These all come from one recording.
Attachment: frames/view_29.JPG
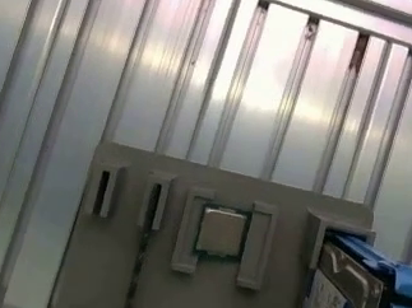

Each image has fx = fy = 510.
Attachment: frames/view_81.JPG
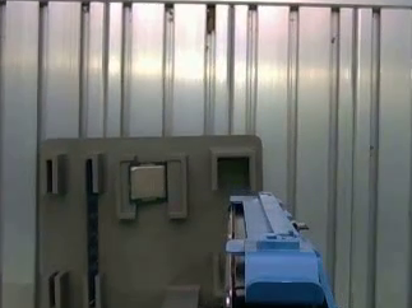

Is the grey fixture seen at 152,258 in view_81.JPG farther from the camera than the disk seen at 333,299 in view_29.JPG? Yes.
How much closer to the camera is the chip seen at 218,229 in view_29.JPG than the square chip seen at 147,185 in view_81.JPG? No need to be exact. 4 inches.
